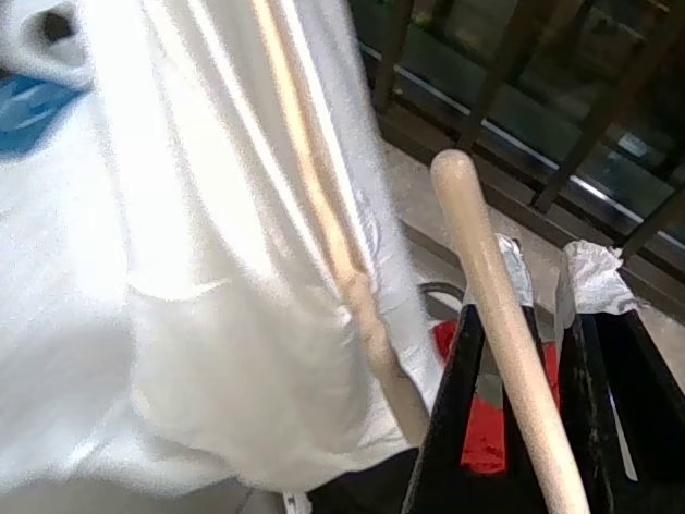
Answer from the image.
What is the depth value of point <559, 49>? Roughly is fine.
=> approximately 75 centimeters
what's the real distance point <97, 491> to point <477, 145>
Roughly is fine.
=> approximately 75 centimeters
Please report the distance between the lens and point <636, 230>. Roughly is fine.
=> approximately 87 centimeters
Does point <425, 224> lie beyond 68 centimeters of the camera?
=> yes
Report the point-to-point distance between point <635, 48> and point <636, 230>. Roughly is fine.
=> approximately 27 centimeters
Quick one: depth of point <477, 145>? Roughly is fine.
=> approximately 95 centimeters
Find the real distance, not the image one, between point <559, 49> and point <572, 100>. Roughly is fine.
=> approximately 7 centimeters
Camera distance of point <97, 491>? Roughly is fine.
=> approximately 111 centimeters
